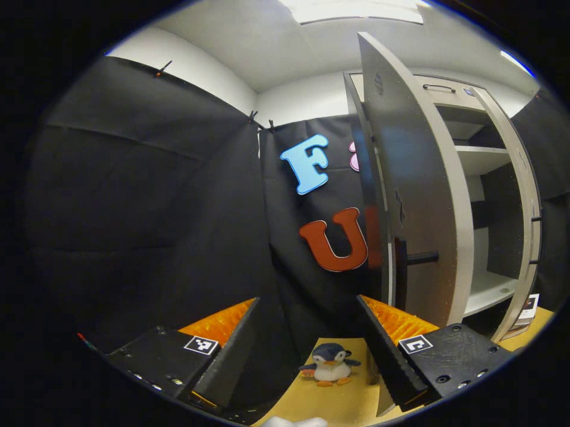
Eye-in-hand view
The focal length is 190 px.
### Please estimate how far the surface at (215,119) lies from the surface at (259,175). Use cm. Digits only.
43.1

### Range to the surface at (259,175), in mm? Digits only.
1037

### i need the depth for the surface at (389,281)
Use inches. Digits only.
11.7

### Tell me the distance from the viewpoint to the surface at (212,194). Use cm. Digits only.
75.9

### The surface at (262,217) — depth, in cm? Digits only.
97.4

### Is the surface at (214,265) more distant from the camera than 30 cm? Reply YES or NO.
YES

